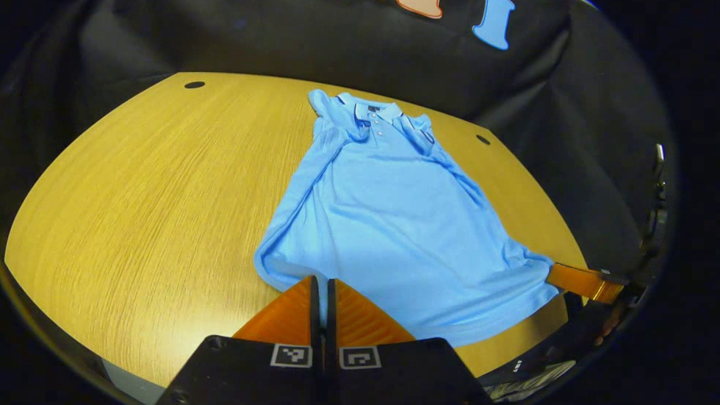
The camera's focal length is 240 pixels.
The spot at (400, 26) is how far from the camera, in centimetres? 43.9 centimetres
Would the shirt @ (401, 214) be more than 20 centimetres from the camera in this shot? Yes
The table @ (151, 199) or the spot at (496, 294): which one is nearer the camera? The table @ (151, 199)
Depth of the spot at (520, 140) from the viewer, in centimetres? 68.1 centimetres
Estimate the camera's range to the spot at (340, 117). I need it in centimetres. 41.2 centimetres
The spot at (498, 306) is how far from the camera, in centimetres? 21.3 centimetres
How far does the camera sit from the spot at (139, 274), in centimetres? 13.0 centimetres
